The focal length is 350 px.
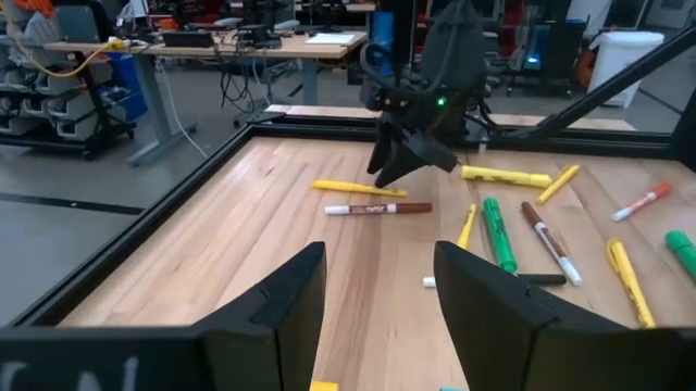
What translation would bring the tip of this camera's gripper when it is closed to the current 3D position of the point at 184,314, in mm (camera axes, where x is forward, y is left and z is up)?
(209, 162, -87)

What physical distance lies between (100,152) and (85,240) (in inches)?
45.33

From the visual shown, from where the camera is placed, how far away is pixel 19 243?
68.40 inches

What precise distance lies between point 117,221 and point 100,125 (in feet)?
3.737

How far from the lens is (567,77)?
3.548 meters

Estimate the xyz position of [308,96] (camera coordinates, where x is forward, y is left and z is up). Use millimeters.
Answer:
(2270, 274, 661)

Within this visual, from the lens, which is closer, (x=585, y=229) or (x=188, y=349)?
(x=188, y=349)

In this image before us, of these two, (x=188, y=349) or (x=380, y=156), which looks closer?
(x=188, y=349)

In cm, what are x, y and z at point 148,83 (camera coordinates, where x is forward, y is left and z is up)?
(248.4, 144.0, 82.2)

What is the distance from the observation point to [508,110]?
125.33 inches

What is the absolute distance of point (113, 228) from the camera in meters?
1.824

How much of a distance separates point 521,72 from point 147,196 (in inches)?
141.87

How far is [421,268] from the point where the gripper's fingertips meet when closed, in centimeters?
26.8

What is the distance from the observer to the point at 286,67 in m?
3.096

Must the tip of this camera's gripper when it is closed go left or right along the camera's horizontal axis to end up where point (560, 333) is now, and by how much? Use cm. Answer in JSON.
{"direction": "right", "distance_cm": 2.3}

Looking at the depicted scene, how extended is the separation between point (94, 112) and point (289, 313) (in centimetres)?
314.4

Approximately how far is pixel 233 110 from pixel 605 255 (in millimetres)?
3383

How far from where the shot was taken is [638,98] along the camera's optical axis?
137.55 inches

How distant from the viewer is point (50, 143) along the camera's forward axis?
2463 millimetres

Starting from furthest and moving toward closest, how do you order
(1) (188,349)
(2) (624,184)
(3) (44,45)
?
(3) (44,45) > (2) (624,184) > (1) (188,349)

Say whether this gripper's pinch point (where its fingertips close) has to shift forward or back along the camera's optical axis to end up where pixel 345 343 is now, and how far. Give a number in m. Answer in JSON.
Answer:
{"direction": "forward", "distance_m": 0.182}

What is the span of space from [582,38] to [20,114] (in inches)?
186.61

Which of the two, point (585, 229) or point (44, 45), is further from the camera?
point (44, 45)

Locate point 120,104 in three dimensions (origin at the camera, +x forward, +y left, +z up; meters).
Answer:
(2.774, 1.834, 0.746)

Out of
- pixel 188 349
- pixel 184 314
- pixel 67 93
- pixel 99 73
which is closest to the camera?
pixel 188 349

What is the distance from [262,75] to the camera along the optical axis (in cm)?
275.2

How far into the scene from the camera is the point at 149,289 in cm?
34.5
